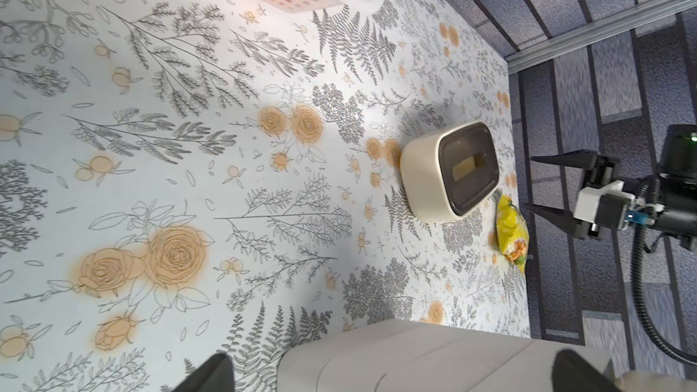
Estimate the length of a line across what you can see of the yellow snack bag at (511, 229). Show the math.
Physical span ≈ 14.1 cm
Edge pixels: (506, 195), (518, 265)
Span in the image = √((518 - 506)² + (265 - 195)²) = 71 px
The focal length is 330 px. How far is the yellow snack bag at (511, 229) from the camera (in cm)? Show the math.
Depth = focal length · physical span / span in the image = 330 · 14.1 / 71 = 65.5 cm
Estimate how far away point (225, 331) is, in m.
0.270
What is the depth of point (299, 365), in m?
0.285
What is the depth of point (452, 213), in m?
0.443
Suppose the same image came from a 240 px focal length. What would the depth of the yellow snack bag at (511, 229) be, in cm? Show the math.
Depth = focal length · physical span / span in the image = 240 · 14.1 / 71 = 47.7 cm
